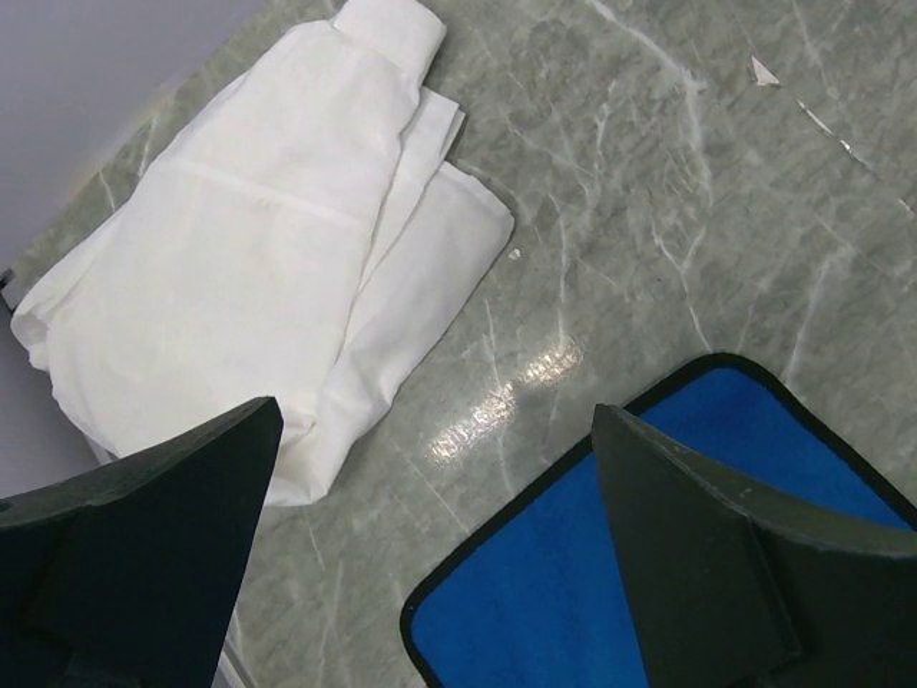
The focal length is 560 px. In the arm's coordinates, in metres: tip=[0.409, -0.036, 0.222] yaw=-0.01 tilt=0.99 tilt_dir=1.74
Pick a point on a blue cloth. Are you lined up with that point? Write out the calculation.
Blue cloth: pixel (530, 612)
Going straight down, the gripper lands at: (537, 403)
Offset right in the image ≈ -0.004 m
Offset up in the image ≈ -0.127 m
Image right, in the arm's axes = (cos(yaw), sin(yaw)) = (cos(-0.01), sin(-0.01)) = (1.000, -0.010)
Image up, in the arm's axes = (-sin(yaw), cos(yaw)) = (0.010, 1.000)
Move = offset right × image right + offset up × image up = -0.004 × (1.000, -0.010) + (-0.127) × (0.010, 1.000) = (-0.005, -0.127) m
New position = tip + move = (0.409, -0.036) + (-0.005, -0.127) = (0.404, -0.163) m
Distance to move = √((-0.005)² + (-0.127)²) = 0.127 m
Lined up (within 0.02 m)? 0.127 ≥ 0.02, so no
